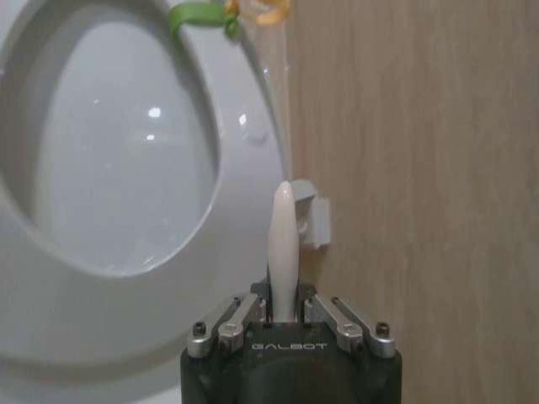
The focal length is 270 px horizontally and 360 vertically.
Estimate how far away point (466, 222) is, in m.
0.453
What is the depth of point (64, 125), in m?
0.315
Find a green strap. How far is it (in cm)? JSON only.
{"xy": [208, 17], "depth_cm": 38.2}
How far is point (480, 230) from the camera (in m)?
0.435
